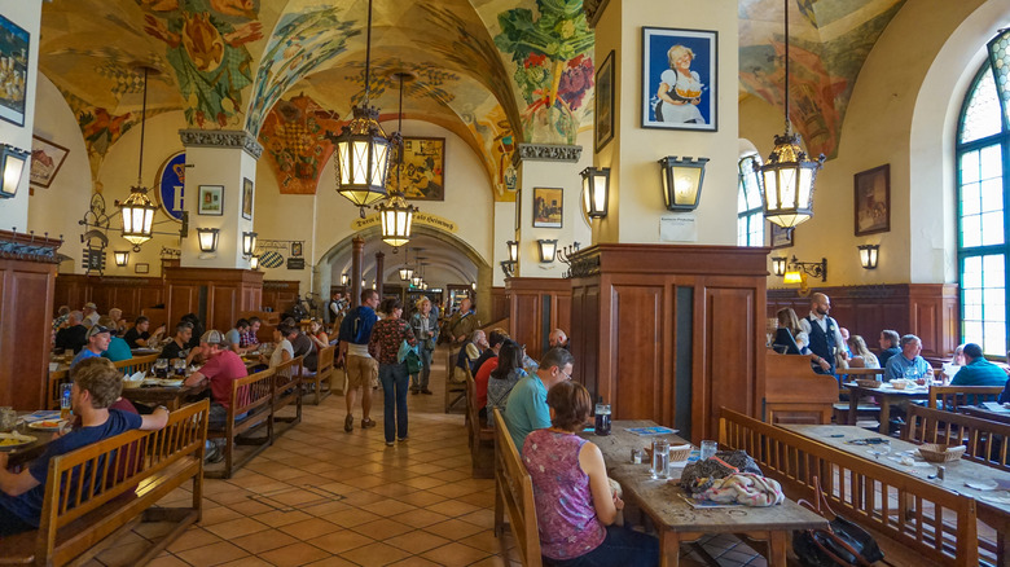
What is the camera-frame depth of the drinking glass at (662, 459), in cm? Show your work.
Edge pixels: (661, 439), (660, 479)
True size parallel to the image plane ≈ 19.6 cm
Size in pixels = √((661 - 660)² + (479 - 439)²) = 40 px
Focal length ≈ 570 px
Depth = focal length × true size / size in pixels = 570 × 19.6 / 40 = 279.3 cm
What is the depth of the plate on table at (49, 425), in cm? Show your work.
Edge pixels: (28, 425), (65, 425)
True size parallel to the image plane ≈ 22.9 cm
Size in pixels = 65 - 28 = 37 px
Depth = focal length × true size / size in pixels = 570 × 22.9 / 37 = 352.8 cm
